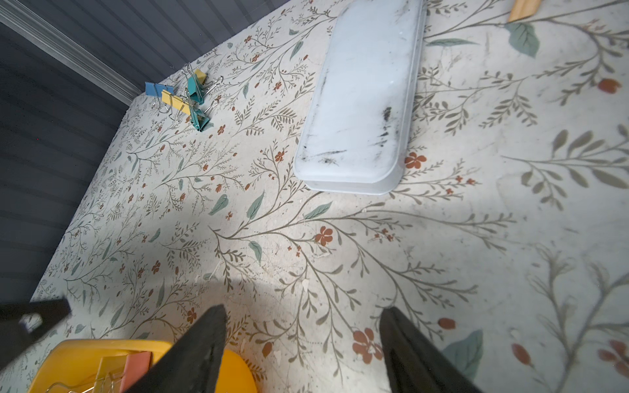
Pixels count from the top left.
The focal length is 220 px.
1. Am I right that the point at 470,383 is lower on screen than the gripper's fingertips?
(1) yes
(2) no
(1)
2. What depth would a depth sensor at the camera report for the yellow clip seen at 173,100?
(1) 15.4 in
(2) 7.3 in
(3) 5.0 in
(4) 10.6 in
(1)
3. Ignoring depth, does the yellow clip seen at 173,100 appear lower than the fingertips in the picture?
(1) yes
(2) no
(2)
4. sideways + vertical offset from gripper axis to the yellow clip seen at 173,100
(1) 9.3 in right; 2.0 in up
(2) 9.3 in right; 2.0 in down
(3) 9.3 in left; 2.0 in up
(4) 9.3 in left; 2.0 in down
(3)
